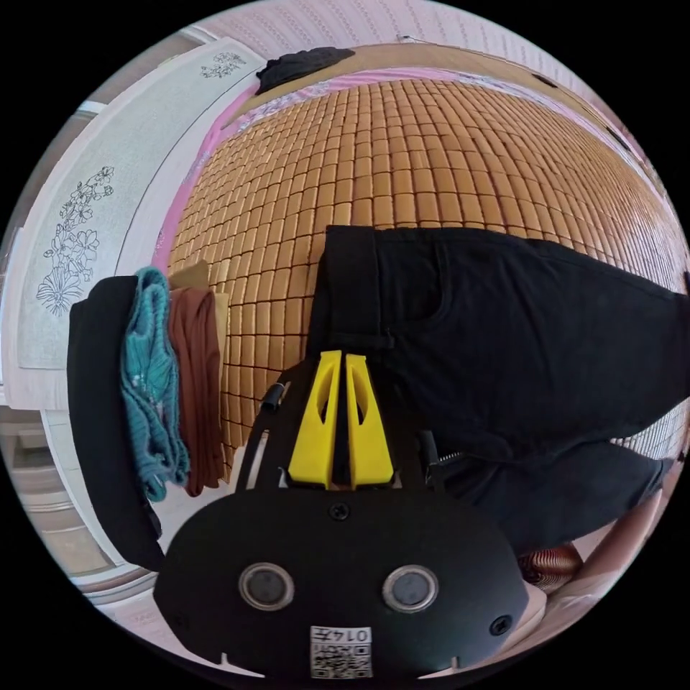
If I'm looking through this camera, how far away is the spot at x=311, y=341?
19.2 cm
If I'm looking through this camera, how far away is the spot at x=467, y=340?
15.7 cm
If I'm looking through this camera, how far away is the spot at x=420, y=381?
17.0 cm
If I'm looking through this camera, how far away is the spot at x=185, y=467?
14.7 cm
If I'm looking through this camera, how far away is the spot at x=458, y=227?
15.8 cm
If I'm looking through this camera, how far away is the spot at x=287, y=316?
21.2 cm
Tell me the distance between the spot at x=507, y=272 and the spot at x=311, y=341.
19.8 cm
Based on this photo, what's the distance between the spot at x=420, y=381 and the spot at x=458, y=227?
15.4 cm
